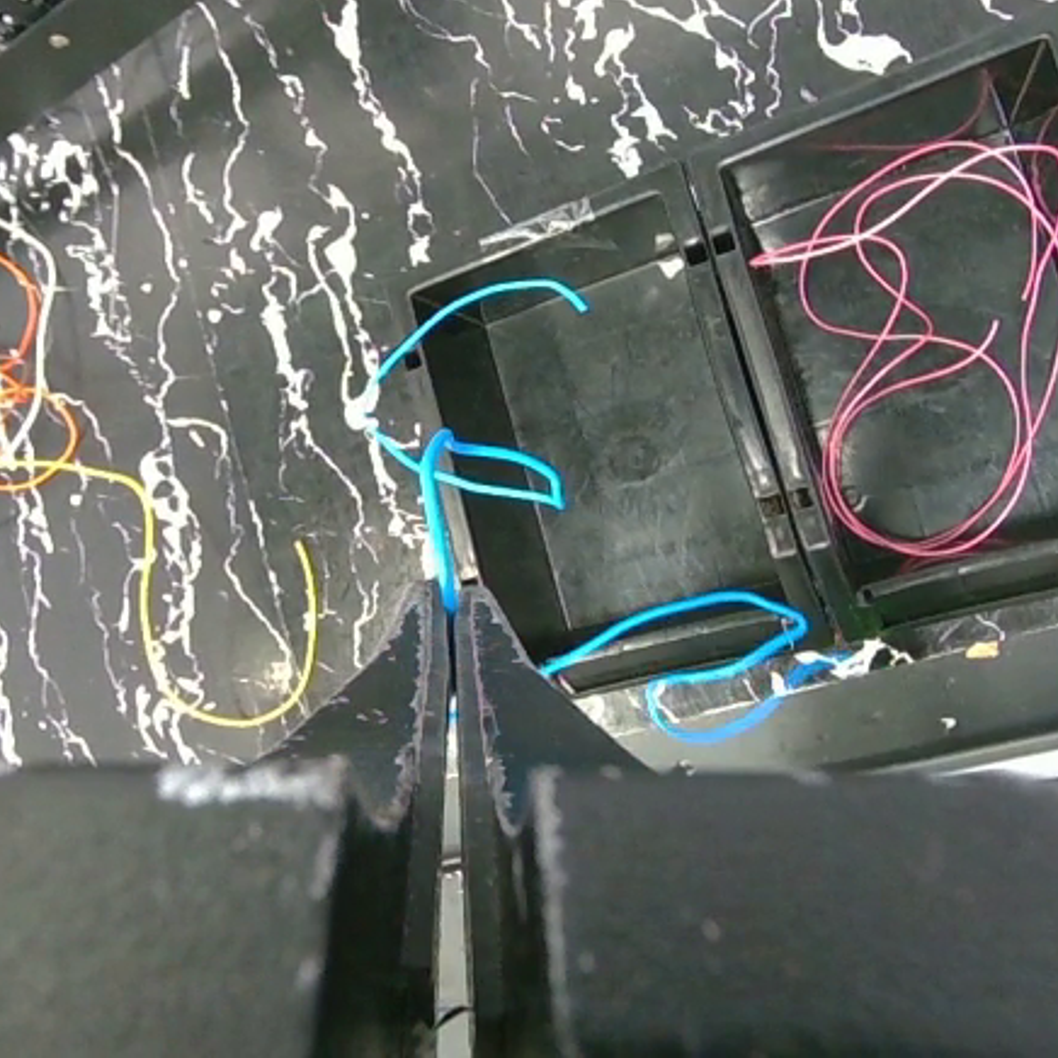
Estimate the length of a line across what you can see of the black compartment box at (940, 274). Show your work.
Actual size ≈ 17.7 cm
Edges: (875, 87), (1051, 591)
Apparent size = √((1051 - 875)² + (591 - 87)²) = 534 px
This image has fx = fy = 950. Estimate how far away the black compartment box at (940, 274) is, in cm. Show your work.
Distance = focal length × actual size / apparent size = 950 × 17.7 / 534 = 31.5 cm
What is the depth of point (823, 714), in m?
0.392
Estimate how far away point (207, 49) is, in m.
0.498
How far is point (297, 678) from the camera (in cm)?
47.9
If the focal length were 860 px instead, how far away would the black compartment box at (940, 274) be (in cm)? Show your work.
Distance = focal length × actual size / apparent size = 860 × 17.7 / 534 = 28.5 cm
